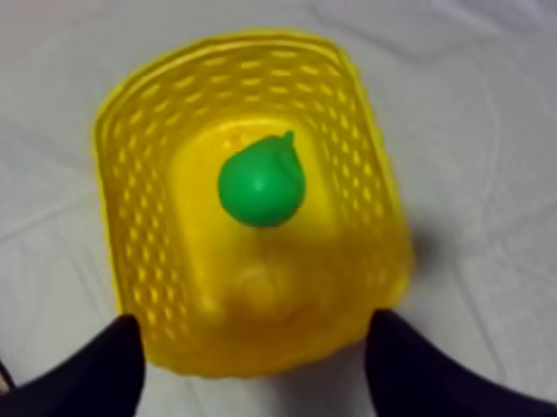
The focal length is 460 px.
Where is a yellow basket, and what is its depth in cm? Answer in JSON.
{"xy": [129, 142], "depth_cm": 31.5}
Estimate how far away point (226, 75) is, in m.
0.32
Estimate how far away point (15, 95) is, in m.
0.41
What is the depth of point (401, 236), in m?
0.25
